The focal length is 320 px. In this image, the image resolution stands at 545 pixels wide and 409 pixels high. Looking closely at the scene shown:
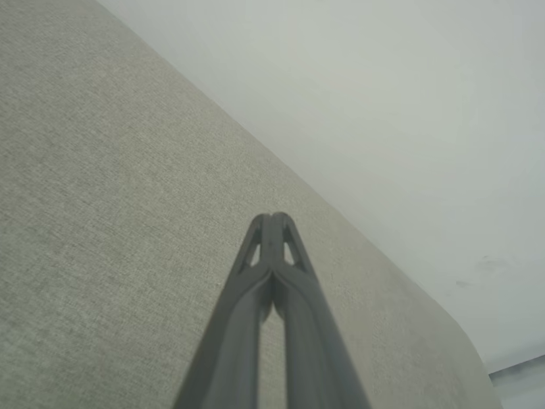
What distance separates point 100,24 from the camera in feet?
1.143

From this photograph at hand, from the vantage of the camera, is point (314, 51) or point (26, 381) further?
point (314, 51)

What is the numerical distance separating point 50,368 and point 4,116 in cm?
15.2

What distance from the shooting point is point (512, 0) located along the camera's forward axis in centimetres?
49.2

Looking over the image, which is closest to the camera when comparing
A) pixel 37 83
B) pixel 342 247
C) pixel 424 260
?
pixel 37 83

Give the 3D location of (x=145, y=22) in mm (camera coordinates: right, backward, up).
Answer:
(-225, -570, 324)

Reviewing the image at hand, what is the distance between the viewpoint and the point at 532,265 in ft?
2.604

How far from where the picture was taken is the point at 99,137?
24.1 centimetres

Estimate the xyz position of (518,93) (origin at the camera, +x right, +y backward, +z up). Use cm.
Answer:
(46.0, -57.2, 20.8)

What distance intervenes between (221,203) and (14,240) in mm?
156

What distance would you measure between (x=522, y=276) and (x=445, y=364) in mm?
575

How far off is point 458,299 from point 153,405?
3.088ft

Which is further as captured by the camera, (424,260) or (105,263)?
(424,260)

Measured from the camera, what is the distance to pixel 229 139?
381 mm

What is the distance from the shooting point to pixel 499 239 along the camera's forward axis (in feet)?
2.487

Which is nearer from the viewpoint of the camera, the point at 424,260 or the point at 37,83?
the point at 37,83

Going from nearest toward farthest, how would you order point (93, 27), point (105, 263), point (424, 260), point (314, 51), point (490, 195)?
point (105, 263)
point (93, 27)
point (314, 51)
point (490, 195)
point (424, 260)

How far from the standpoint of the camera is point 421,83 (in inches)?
22.78

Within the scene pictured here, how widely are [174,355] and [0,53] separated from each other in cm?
23.9

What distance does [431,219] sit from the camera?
746 mm

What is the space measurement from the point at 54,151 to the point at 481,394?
24.41 inches

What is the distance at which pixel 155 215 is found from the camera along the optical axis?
236mm

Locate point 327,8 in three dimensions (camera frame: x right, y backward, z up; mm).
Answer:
(92, -528, 329)
